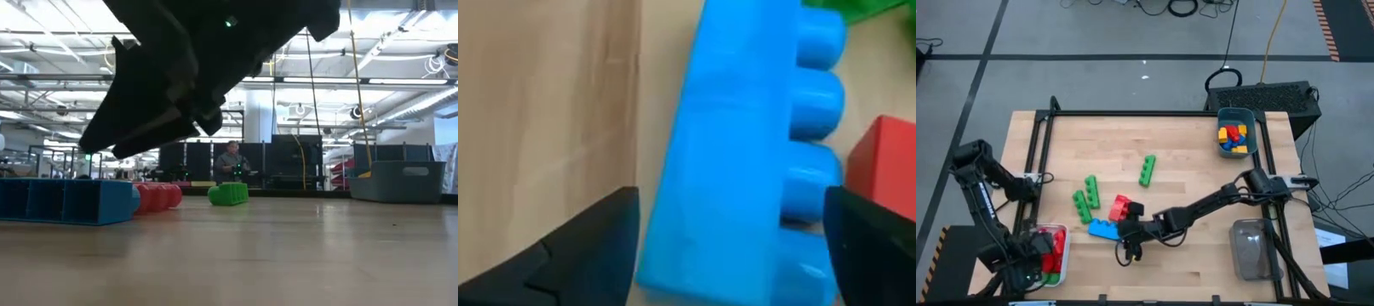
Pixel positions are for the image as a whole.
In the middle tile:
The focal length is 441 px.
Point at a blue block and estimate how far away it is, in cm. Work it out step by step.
Location: (741, 139)
Opposite edges: (671, 131), (840, 165)
Span in the image = √((840 - 671)² + (165 - 131)²) = 172 px
Actual span ≈ 5.6 cm
Distance = focal length × actual span / span in the image = 441 × 5.6 / 172 = 14.4 cm
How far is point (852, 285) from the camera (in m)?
0.09
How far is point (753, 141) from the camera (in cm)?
14.2
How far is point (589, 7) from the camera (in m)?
0.21
